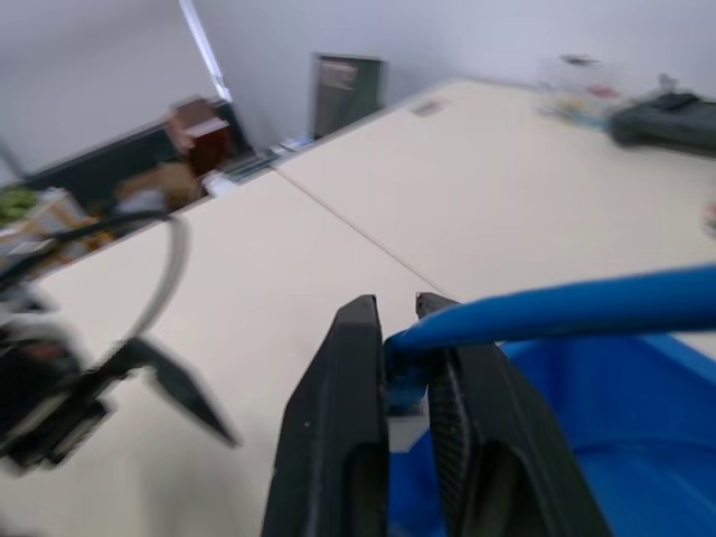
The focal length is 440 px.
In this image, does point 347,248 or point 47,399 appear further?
point 347,248

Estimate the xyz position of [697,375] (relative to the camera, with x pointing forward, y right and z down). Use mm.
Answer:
(188, 148, 45)

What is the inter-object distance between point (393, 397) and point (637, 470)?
208 mm

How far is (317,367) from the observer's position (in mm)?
71

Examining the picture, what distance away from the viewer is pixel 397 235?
500mm

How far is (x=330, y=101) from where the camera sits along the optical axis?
1.027 meters

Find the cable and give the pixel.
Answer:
(559, 308)

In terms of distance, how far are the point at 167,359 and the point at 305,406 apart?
192mm

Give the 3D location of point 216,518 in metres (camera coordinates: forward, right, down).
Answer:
(0.282, -0.088, 0.160)

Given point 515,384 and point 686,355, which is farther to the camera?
point 686,355

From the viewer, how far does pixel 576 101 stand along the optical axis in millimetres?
608

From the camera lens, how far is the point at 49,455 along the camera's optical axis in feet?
0.673

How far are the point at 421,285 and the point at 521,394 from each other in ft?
1.165

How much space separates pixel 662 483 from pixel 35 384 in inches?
12.04

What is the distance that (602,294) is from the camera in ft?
0.161

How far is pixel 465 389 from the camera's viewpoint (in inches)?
2.54

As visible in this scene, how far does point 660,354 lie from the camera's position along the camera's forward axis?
19.7 centimetres

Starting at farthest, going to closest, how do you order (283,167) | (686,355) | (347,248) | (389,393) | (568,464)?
(283,167), (347,248), (686,355), (389,393), (568,464)
